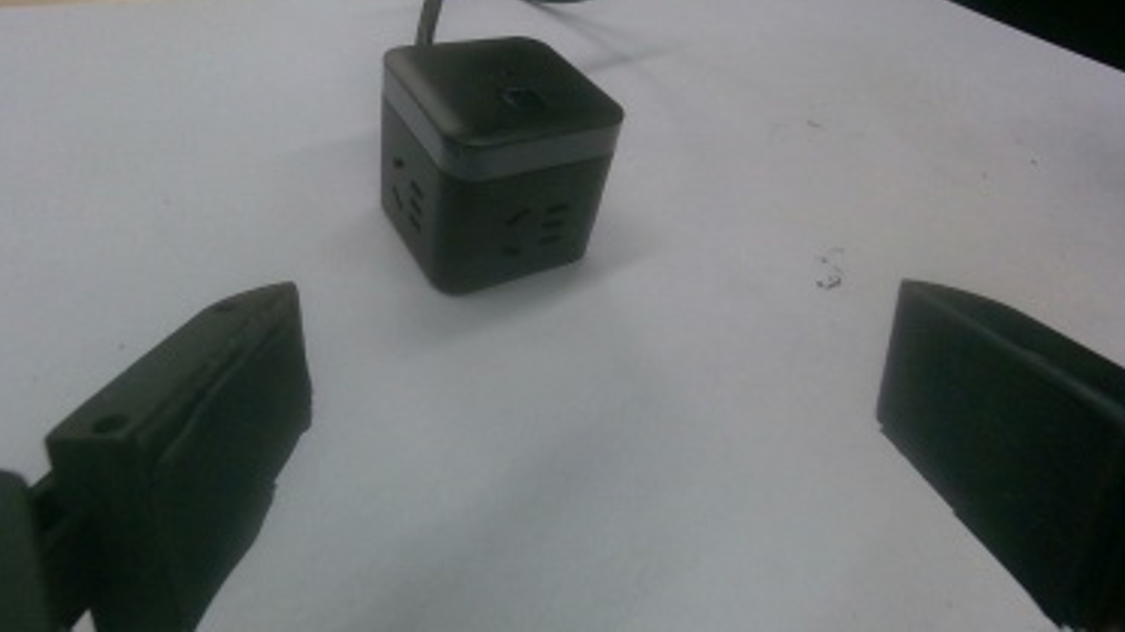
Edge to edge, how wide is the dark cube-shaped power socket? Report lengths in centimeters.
Looks like 7.3 centimeters.

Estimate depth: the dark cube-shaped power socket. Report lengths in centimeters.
Around 18.1 centimeters.

